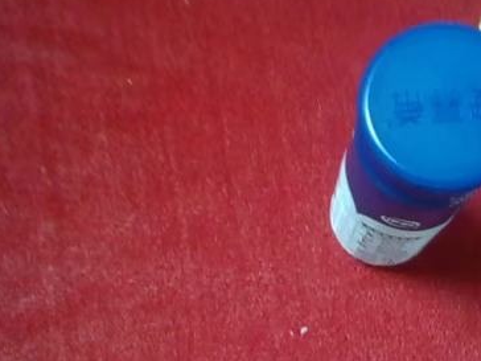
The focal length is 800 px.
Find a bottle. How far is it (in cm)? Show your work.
Location: (443, 105)
Opposite edges: (360, 84), (470, 194)
Size in pixels = sqrt((470 - 360)^2 + (194 - 84)^2) = 156 px
Real size ≈ 4.4 cm
Depth = focal length * real size / size in pixels = 800 * 4.4 / 156 = 22.6 cm
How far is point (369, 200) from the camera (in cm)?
27.5
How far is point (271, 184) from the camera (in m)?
0.402
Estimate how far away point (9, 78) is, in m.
0.402
